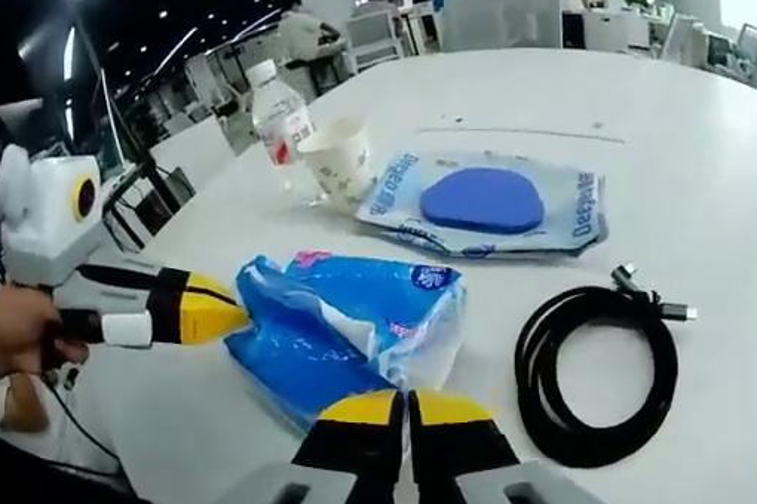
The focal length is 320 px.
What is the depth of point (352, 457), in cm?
6.7
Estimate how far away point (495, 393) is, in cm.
16.6
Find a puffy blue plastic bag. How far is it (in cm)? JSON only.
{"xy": [340, 326], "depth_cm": 14.2}
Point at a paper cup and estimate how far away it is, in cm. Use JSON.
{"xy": [334, 151], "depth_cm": 27.7}
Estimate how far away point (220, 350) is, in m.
0.247
